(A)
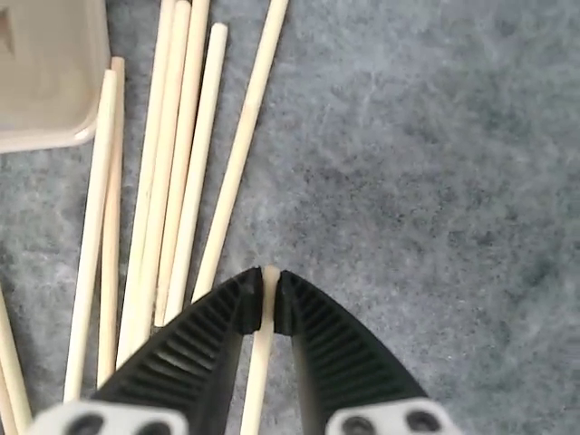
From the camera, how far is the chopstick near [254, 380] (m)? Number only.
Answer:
0.147
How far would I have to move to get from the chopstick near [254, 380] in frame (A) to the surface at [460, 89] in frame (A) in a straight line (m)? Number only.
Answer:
0.124
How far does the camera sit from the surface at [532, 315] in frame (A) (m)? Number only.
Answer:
0.139
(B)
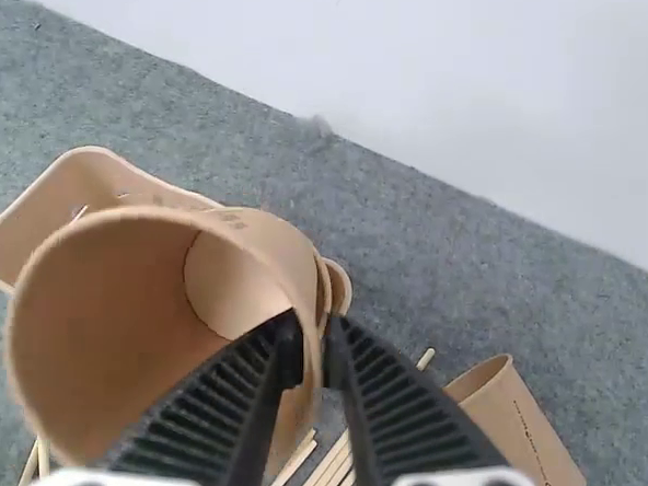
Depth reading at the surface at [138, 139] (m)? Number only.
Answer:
0.431
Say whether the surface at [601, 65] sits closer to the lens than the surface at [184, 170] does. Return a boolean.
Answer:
true
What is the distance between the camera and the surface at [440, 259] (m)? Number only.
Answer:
0.406
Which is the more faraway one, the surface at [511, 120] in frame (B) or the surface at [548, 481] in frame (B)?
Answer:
surface at [511, 120] in frame (B)
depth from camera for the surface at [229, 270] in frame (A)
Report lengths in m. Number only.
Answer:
0.152
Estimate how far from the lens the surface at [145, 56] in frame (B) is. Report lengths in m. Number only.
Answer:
0.476
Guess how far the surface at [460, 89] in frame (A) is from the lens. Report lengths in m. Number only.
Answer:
0.138
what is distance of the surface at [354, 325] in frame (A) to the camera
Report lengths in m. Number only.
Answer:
0.103
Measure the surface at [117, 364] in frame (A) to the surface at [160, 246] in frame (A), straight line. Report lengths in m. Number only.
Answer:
0.048
